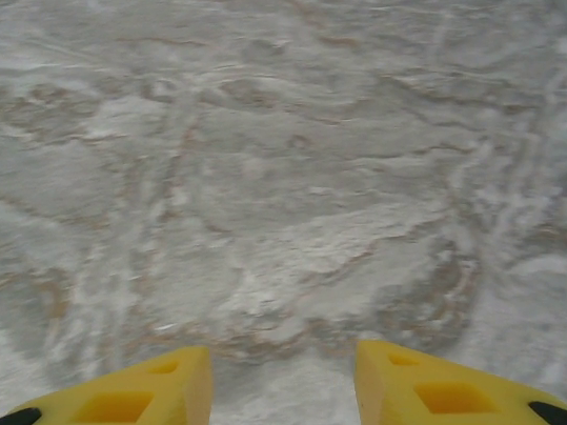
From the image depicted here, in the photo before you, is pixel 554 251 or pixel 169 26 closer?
pixel 554 251

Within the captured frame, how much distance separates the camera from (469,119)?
0.297 m

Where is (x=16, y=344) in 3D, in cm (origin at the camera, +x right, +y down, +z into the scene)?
(-15.1, 7.5, 22.9)

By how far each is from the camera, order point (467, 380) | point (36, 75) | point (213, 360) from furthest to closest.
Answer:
point (36, 75)
point (213, 360)
point (467, 380)

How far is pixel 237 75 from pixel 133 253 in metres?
0.144

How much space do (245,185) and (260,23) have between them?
0.132m

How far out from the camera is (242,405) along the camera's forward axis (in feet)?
0.752

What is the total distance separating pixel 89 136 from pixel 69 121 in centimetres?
1.8

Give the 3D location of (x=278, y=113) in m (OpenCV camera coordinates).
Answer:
(-0.004, -0.070, 0.286)

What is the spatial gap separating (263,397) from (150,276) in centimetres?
9.6

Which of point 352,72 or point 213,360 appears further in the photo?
point 352,72

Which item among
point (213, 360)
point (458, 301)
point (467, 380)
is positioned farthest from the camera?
point (458, 301)

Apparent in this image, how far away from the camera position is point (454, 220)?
272 mm

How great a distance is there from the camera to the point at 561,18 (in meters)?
0.333

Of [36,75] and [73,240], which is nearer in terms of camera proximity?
[73,240]

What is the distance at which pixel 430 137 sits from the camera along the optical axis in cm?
29.0

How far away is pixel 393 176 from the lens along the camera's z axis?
0.278 meters

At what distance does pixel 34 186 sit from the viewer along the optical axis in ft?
0.845

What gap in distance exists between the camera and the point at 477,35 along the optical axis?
0.321 m

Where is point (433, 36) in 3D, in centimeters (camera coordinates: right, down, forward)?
(11.7, -13.7, 31.7)

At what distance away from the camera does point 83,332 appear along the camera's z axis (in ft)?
0.768

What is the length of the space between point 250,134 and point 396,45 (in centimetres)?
13.5
